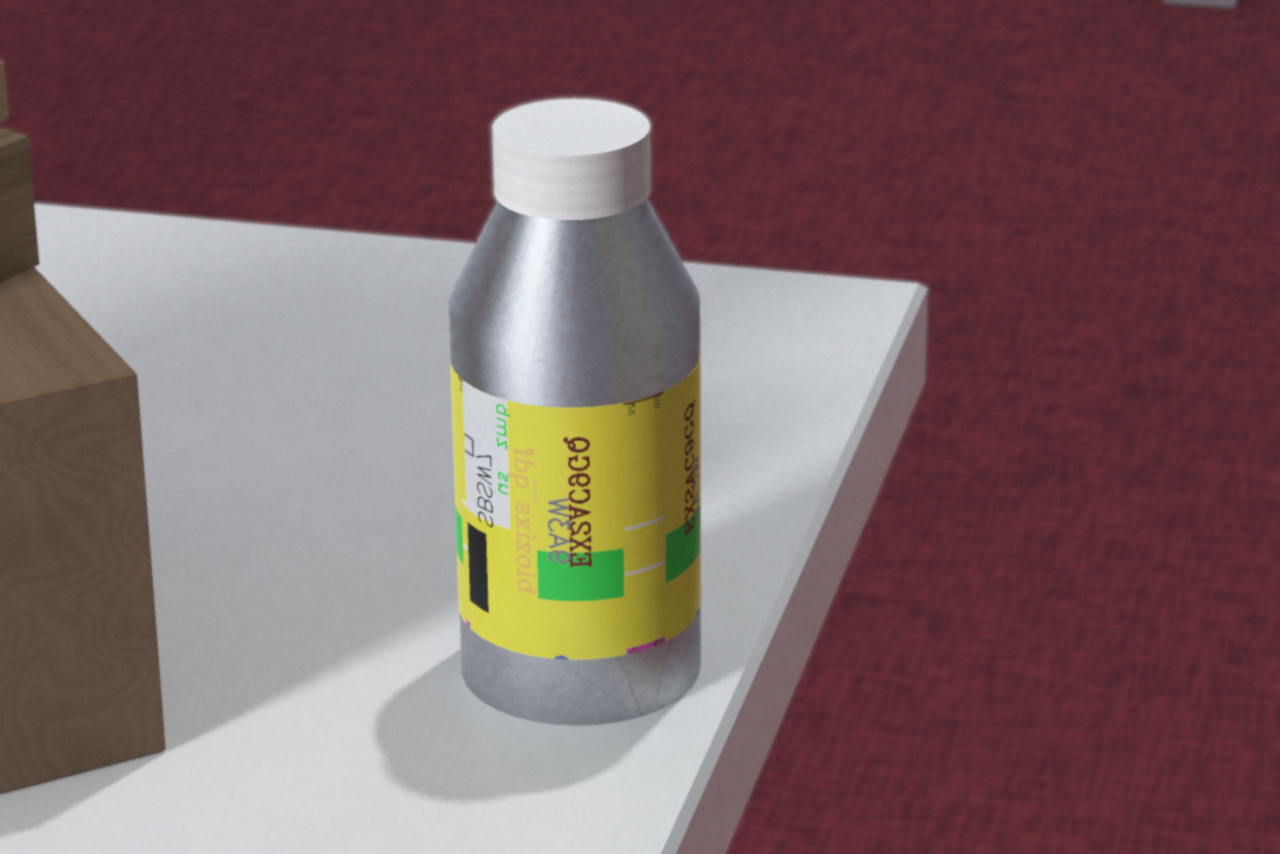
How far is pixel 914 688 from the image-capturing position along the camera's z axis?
2264 millimetres

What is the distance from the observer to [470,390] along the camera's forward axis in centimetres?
69.6

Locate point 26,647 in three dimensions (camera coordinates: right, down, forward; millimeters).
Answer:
(-116, 42, 685)

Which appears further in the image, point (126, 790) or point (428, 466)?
point (428, 466)

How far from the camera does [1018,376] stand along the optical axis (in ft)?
8.787

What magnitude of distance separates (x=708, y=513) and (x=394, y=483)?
0.236 ft

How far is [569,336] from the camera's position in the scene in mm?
681

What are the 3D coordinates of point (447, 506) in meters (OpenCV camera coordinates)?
(-0.043, 0.018, 0.803)

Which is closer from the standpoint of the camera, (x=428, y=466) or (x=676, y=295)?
(x=676, y=295)

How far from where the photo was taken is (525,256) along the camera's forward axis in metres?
0.684

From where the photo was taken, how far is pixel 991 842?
2103 millimetres

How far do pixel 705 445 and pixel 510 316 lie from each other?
15.3 cm

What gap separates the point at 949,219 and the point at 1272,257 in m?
0.264

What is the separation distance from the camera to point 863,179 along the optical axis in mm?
3032

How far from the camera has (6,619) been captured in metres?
0.680

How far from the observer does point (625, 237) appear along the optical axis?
68.5 cm

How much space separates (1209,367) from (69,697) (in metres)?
2.068

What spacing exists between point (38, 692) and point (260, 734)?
1.89 inches

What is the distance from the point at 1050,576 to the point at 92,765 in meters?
1.736

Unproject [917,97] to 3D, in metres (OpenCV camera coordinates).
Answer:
(0.246, -0.292, 3.206)
